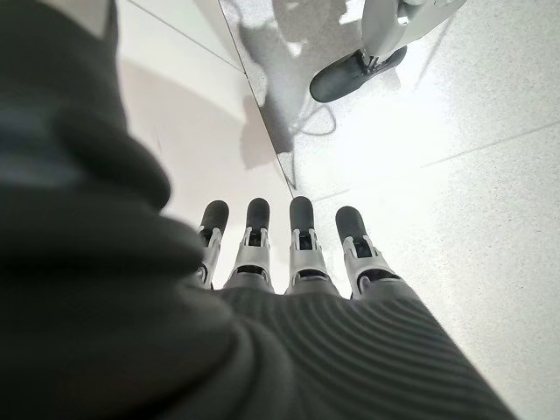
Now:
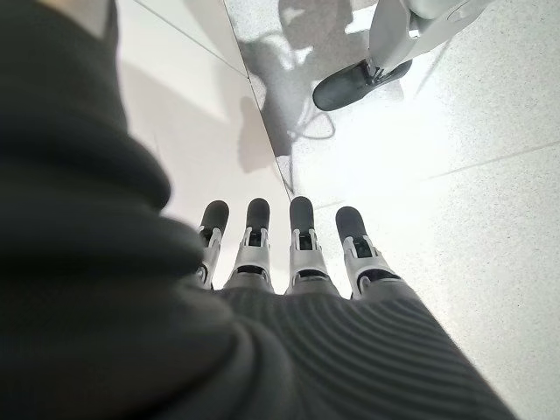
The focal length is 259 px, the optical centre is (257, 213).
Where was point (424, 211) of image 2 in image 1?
[425, 197]
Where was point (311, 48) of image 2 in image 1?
[306, 41]
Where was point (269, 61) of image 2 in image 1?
[265, 56]
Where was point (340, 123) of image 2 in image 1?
[339, 115]
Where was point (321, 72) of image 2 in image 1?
[317, 64]
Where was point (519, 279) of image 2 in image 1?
[522, 261]
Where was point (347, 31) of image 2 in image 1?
[341, 22]
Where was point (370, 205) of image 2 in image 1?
[370, 195]
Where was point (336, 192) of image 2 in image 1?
[337, 182]
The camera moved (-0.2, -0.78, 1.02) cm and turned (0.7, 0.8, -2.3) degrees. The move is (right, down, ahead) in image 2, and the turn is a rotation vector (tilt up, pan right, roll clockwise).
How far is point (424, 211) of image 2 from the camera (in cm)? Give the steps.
Same point in image 1: (425, 197)
Lens distortion: small
Corrected for the turn = (425, 197) rotated by (-0.7, -0.8, 2.3) degrees = (420, 207)
Disparity in x = 420 − 424 = -4 px, too small to triangulate
Depth ≈ 55.5 cm
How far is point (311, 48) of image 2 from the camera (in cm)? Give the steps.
Same point in image 1: (306, 41)
Lens distortion: small
Corrected for the turn = (306, 41) rotated by (-0.7, -0.8, 2.3) degrees = (309, 48)
Disparity in x = 309 − 311 = -2 px, too small to triangulate
Depth ≈ 52.8 cm
